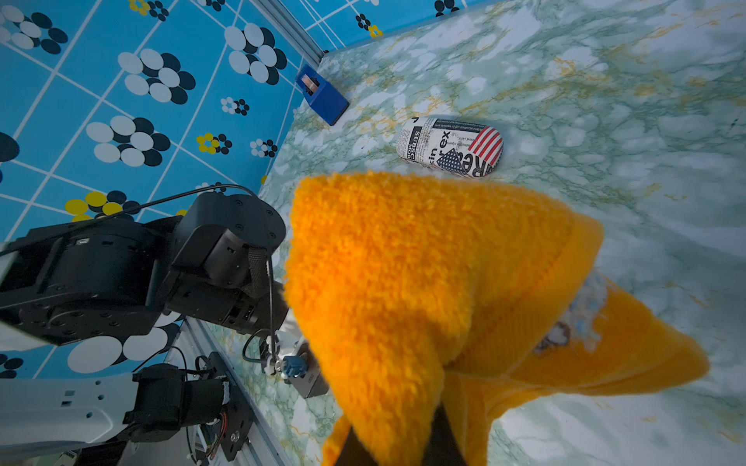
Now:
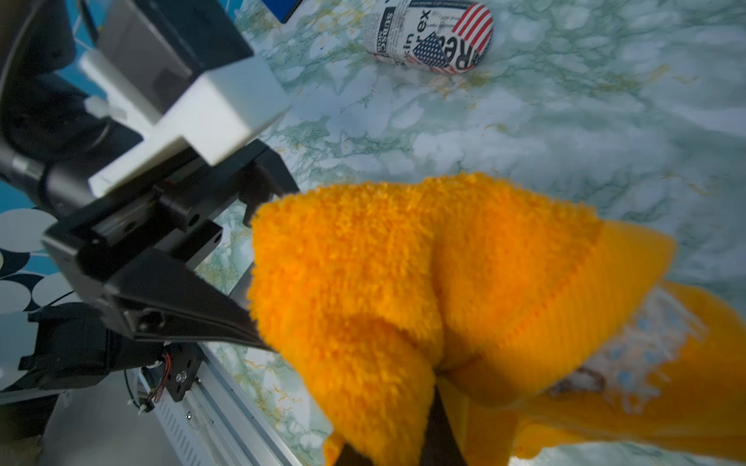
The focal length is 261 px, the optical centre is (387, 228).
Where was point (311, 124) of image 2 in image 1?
hidden
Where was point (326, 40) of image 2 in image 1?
[366, 141]
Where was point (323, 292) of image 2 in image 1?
moved
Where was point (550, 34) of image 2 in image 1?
[553, 149]
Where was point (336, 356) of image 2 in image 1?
moved
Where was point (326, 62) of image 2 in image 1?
[366, 160]
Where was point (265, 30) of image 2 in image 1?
[317, 129]
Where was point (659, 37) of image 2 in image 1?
[649, 159]
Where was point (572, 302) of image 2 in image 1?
moved
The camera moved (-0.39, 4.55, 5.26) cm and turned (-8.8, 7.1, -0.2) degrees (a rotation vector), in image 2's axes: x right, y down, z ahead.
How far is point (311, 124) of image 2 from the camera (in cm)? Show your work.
In image 1: hidden, so can't triangulate
Depth by eye ≈ 36.7 cm
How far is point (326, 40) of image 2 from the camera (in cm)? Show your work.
In image 1: (366, 141)
Lens distortion: small, but non-square pixels can throw off triangulation
Depth by eye ≈ 39.7 cm
